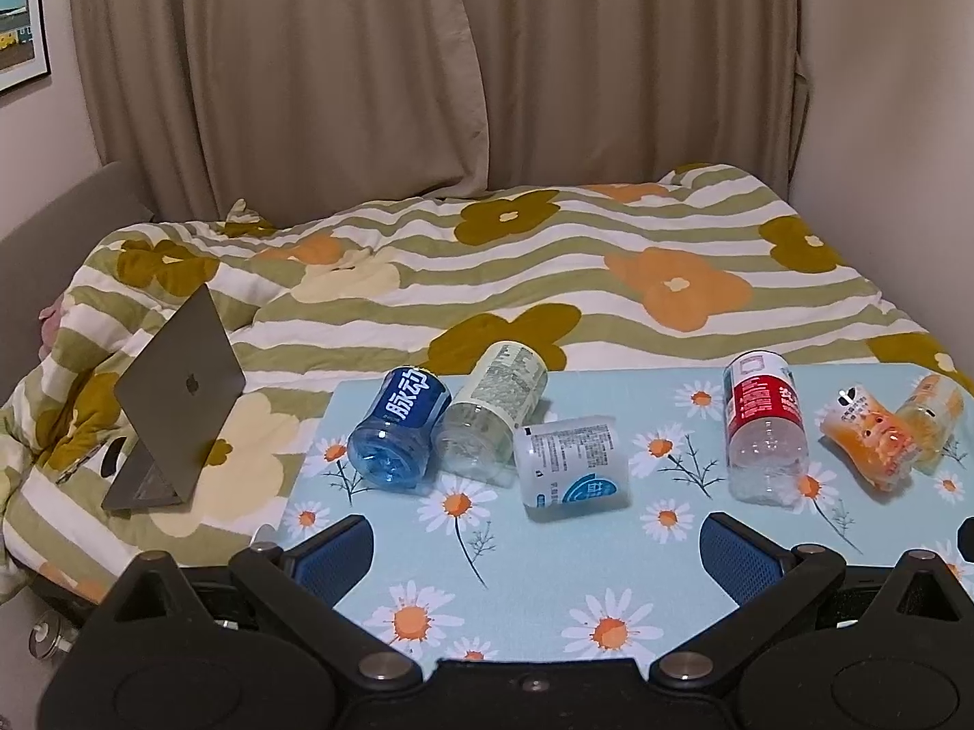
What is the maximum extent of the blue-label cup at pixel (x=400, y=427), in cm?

10.3 centimeters.

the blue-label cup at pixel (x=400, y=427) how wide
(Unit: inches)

2.2 inches.

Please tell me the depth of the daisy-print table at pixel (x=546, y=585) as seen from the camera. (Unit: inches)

13.1 inches.

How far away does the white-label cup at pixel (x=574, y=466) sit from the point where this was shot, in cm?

34.7 centimeters.

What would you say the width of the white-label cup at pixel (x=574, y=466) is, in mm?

76 millimeters.

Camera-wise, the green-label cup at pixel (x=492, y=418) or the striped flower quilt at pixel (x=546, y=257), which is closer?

The green-label cup.

